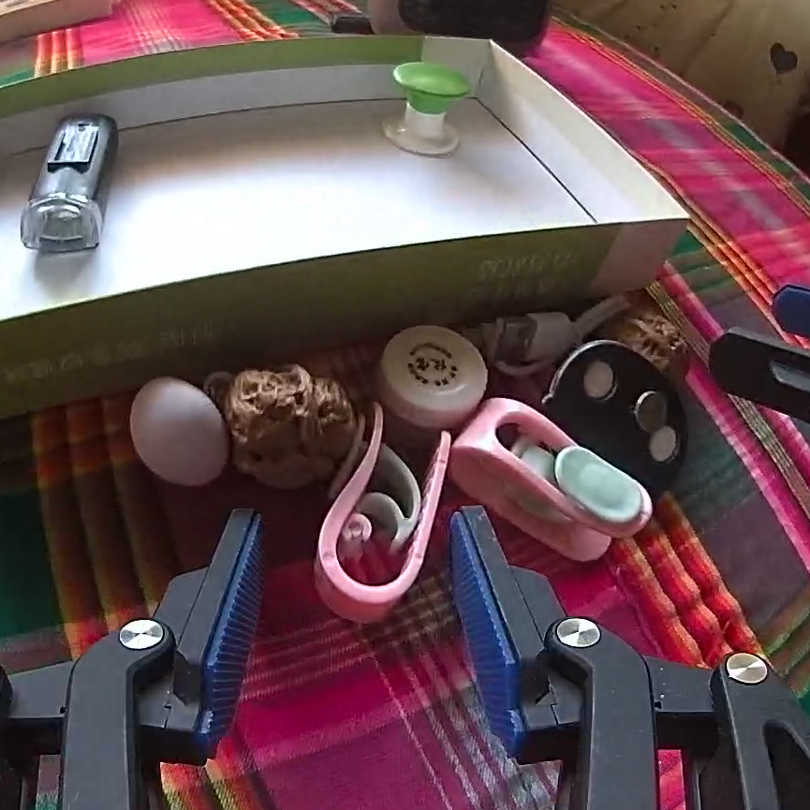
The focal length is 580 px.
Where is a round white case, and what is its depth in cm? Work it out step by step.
Location: (431, 370)
Edge pixels: (377, 364), (485, 391)
Size in the image = √((485 - 377)² + (391 - 364)²) = 111 px
True size ≈ 2.7 cm
Distance from the camera = focal length × true size / size in the image = 580 × 2.7 / 111 = 14.1 cm
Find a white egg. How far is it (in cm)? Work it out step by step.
Location: (178, 431)
Edge pixels: (179, 379), (179, 485)
Size in the image = 485 - 379 = 106 px
True size ≈ 2.3 cm
Distance from the camera = focal length × true size / size in the image = 580 × 2.3 / 106 = 12.6 cm
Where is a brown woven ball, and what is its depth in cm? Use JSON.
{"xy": [287, 423], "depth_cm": 11.7}
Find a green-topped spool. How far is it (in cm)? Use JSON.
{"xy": [427, 98], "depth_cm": 21.1}
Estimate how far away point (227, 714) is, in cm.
7.5
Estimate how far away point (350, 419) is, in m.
0.126
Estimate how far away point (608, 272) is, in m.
0.177
